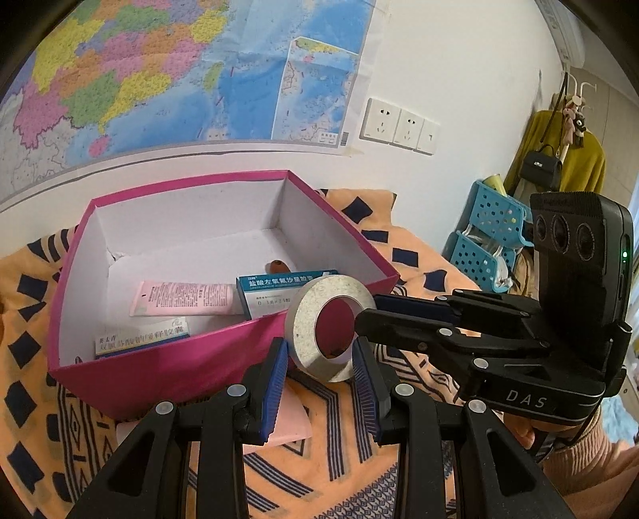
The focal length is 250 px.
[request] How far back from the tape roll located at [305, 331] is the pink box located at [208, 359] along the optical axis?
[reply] Around 26 millimetres
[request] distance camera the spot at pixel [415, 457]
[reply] Around 49 millimetres
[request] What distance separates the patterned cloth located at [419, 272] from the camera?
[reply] Around 418 millimetres
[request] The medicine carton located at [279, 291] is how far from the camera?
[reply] Around 241 millimetres
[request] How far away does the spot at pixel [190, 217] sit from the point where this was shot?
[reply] Around 307 millimetres
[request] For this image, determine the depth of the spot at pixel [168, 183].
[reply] Around 255 millimetres
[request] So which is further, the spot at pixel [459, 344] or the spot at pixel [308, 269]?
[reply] The spot at pixel [308, 269]
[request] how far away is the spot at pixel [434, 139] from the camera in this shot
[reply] Around 495 millimetres
